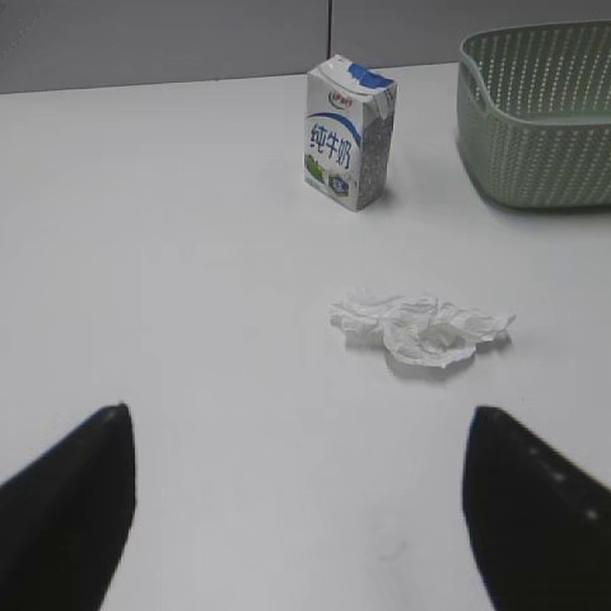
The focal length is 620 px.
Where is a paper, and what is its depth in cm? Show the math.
Position in the image: (427, 331)
Edge pixels: (416, 365), (425, 295)
Size in pixels = √((425 - 416)² + (365 - 295)²) = 71 px
Actual size ≈ 5.0 cm
Distance from the camera = focal length × actual size / size in pixels = 620 × 5.0 / 71 = 43.7 cm
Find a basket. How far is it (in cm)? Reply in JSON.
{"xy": [573, 111], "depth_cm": 61.2}
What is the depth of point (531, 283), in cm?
47.3
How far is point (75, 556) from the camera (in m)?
0.091
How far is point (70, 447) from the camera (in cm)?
9.8
